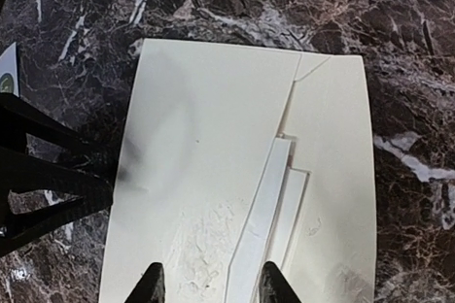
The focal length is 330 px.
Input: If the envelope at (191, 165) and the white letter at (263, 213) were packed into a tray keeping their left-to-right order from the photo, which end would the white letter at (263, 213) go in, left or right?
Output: Right.
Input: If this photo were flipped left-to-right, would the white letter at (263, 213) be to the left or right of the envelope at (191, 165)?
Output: Left.
